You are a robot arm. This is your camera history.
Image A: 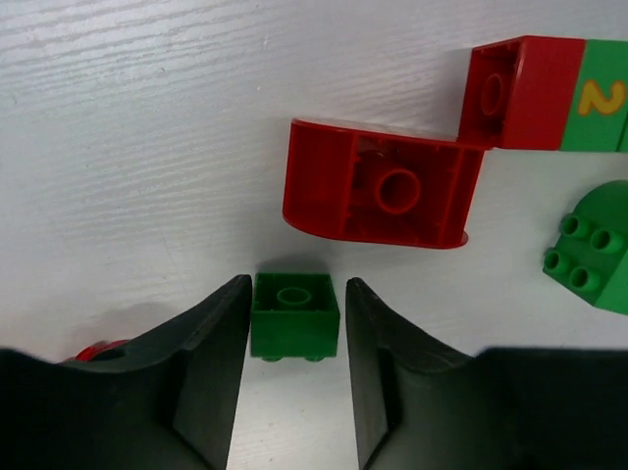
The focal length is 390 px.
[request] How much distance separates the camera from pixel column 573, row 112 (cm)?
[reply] 11.2
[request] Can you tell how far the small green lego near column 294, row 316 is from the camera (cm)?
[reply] 13.1
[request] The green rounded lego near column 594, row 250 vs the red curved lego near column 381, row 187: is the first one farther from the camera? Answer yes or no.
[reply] yes
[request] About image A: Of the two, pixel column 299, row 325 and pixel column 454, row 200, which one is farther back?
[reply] pixel column 299, row 325
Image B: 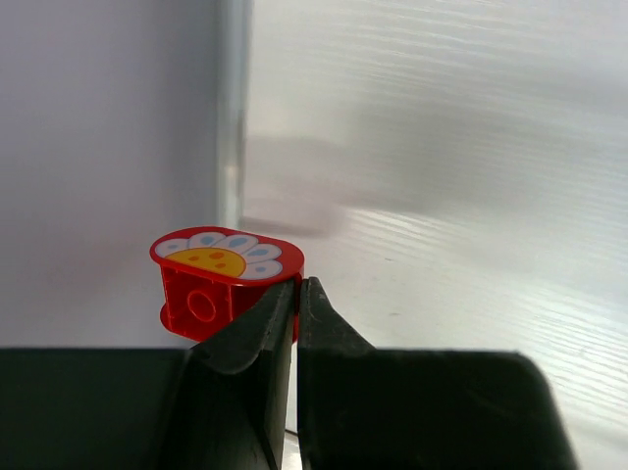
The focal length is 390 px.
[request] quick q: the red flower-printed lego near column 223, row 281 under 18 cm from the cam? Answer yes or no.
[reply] yes
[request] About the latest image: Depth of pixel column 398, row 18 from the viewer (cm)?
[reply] 13.8
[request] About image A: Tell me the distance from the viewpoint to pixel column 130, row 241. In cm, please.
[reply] 14.9
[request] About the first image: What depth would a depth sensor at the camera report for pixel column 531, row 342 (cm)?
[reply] 18.0
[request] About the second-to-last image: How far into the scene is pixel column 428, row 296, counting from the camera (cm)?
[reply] 16.7
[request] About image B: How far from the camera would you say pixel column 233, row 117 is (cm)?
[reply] 18.4
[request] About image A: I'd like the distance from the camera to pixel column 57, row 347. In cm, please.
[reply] 16.3
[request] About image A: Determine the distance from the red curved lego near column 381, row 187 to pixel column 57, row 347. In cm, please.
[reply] 15.2
